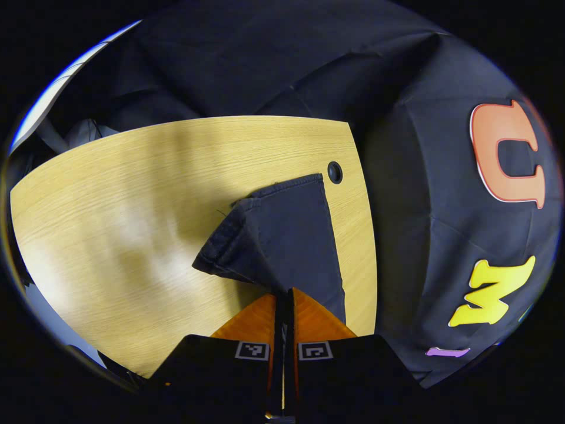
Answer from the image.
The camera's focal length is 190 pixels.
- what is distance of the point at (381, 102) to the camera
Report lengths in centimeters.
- About 37.7 centimeters.
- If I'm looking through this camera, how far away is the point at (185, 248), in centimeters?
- About 19.9 centimeters.
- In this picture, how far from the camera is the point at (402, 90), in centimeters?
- About 30.9 centimeters.
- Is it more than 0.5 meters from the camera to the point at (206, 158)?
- Nope.
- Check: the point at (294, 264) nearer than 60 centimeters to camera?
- Yep.
